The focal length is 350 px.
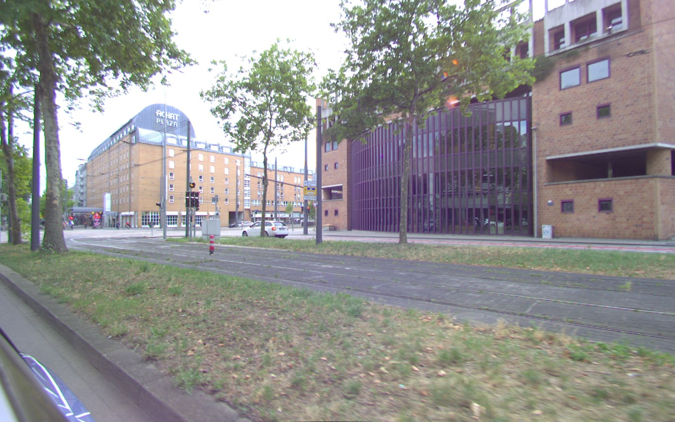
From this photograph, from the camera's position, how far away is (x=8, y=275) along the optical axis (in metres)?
8.36

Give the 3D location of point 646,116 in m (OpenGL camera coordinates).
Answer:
(20.81, 5.97, -23.21)

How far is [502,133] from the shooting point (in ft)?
99.2

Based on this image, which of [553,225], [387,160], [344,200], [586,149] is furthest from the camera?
[344,200]

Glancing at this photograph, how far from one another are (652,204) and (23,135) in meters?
38.4

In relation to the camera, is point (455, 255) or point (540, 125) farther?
point (540, 125)

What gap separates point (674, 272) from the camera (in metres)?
8.69

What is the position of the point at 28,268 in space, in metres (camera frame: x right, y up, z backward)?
(-8.04, -1.51, -9.27)

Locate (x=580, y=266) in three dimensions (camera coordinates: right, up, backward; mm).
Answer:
(6909, -1520, -9744)

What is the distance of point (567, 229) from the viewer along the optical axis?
2674 cm

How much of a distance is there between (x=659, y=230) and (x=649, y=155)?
530 cm

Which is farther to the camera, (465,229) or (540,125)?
(465,229)

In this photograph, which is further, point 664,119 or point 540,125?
point 540,125

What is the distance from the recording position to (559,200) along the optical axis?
2730 centimetres

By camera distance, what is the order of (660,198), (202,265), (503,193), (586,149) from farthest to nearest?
(503,193), (586,149), (660,198), (202,265)

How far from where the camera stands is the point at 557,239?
25175 millimetres

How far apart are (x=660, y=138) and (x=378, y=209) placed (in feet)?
76.8

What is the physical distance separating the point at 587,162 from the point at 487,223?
986cm

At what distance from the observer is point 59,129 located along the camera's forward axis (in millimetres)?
12783

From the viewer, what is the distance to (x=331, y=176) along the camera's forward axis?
51.0 metres

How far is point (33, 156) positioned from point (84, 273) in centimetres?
1068

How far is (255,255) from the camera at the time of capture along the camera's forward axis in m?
14.9

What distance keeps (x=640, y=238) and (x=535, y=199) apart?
280 inches
